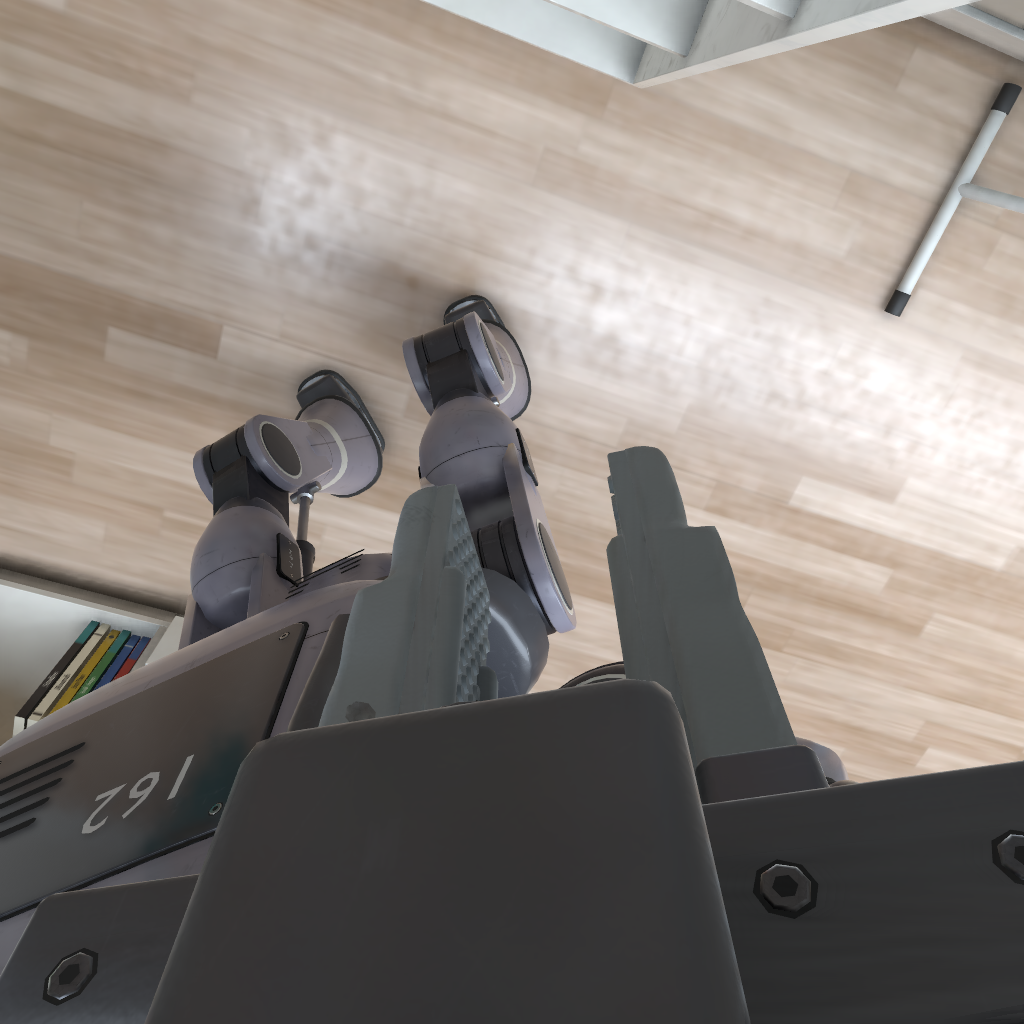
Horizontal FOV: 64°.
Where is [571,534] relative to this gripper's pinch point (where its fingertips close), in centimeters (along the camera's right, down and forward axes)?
(11.3, 4.2, 146.8)

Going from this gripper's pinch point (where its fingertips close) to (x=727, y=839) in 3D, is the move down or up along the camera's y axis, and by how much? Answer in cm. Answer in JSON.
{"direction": "down", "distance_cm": 2.4}

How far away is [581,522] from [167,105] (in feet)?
3.31

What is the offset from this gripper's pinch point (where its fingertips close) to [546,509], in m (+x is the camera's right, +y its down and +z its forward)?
(0.062, -0.008, 1.443)

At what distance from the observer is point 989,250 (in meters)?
1.41

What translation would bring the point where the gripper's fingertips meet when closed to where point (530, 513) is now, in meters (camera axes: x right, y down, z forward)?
(0.011, -0.002, 0.603)

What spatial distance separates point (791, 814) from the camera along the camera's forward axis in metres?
0.07

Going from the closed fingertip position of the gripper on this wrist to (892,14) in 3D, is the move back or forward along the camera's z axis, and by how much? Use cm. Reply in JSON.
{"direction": "forward", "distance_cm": 29.9}

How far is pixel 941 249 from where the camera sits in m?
1.41

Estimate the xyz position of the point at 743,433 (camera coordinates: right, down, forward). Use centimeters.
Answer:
(44.1, -14.9, 154.5)

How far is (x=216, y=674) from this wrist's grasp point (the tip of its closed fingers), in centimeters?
34.0

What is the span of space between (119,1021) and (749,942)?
5.1 centimetres

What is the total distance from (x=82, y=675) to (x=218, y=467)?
0.64m

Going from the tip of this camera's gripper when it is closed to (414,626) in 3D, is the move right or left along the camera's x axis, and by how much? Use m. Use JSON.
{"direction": "left", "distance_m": 0.021}

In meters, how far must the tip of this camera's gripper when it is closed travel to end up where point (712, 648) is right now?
0.06

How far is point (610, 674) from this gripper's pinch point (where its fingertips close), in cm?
21.8

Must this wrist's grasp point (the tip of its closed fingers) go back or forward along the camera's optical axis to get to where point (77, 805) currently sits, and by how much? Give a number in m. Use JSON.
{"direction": "forward", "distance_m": 0.229}

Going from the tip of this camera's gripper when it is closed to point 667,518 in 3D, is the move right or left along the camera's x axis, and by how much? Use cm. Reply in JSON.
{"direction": "right", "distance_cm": 1.8}

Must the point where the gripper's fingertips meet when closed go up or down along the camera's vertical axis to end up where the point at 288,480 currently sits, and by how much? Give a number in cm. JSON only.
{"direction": "up", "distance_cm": 4.4}

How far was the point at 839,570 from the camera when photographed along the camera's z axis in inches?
66.16
